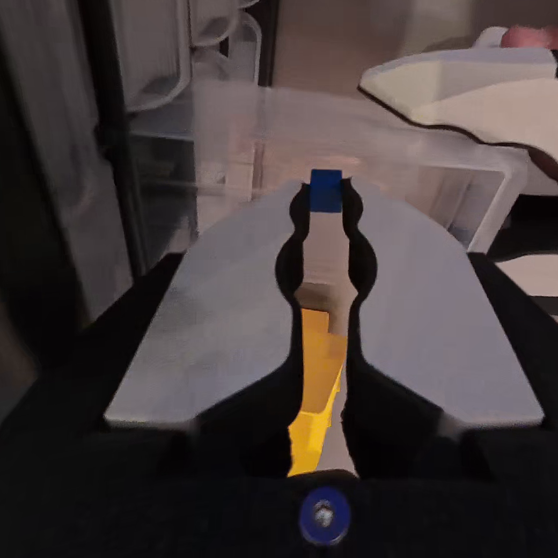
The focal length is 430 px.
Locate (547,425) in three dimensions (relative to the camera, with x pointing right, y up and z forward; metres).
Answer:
(0.039, -0.020, 0.062)

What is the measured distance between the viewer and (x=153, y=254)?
14.8cm

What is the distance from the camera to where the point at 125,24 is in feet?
0.302

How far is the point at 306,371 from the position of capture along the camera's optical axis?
36.4 cm

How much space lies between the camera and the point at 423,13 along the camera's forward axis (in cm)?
20.1

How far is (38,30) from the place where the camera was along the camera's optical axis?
7.1cm

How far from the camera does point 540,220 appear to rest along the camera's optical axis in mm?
162

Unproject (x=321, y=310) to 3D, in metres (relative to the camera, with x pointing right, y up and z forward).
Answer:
(0.043, -0.025, 0.409)

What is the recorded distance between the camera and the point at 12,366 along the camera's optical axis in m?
0.089

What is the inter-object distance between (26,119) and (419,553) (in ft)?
0.267

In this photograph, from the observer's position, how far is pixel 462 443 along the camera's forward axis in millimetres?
63

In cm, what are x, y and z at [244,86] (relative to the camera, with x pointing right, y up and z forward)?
(-1.0, 6.0, 12.6)

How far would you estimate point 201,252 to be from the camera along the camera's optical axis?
9.8 cm
